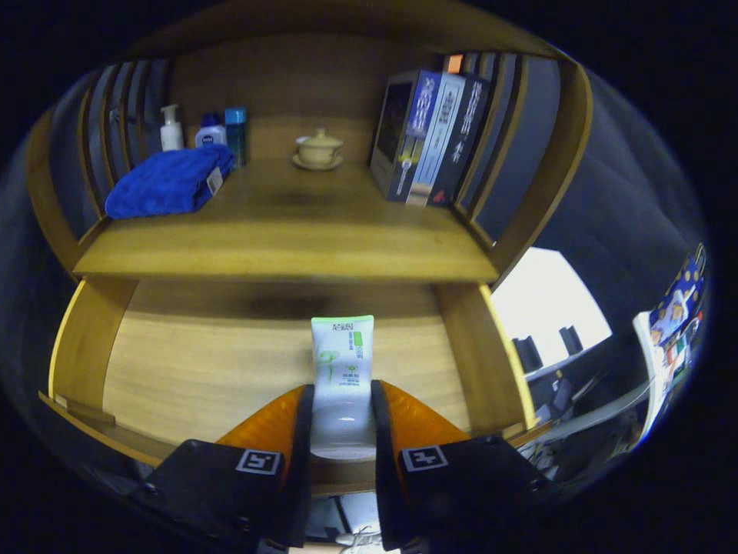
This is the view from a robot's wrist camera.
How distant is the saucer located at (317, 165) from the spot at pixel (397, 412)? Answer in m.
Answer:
0.451
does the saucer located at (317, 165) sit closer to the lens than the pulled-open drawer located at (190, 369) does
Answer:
no
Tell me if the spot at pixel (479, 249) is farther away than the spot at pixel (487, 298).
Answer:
yes
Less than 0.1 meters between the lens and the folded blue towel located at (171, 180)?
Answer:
no
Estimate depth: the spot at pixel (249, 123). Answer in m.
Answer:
0.384
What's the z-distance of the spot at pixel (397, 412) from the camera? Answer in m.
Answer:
0.106
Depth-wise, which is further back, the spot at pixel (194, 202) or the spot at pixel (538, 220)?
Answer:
spot at pixel (194, 202)
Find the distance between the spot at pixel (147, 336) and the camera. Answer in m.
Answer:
0.245
